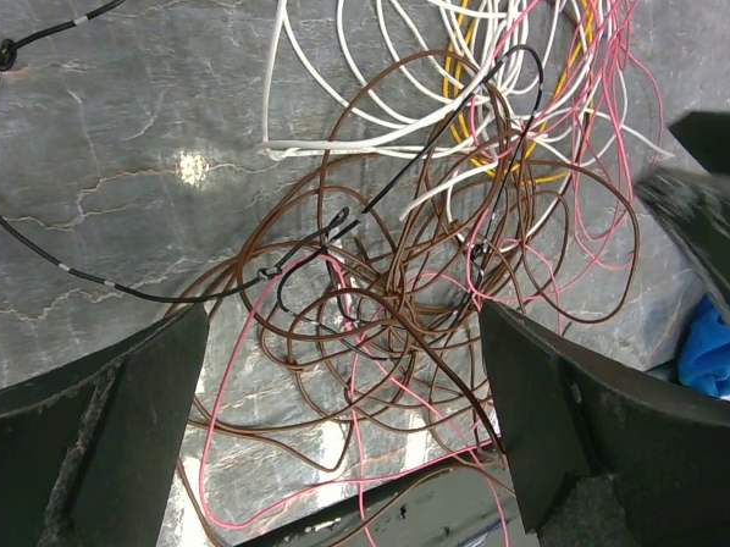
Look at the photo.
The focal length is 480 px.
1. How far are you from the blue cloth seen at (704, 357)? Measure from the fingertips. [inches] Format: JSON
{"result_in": 17.1}
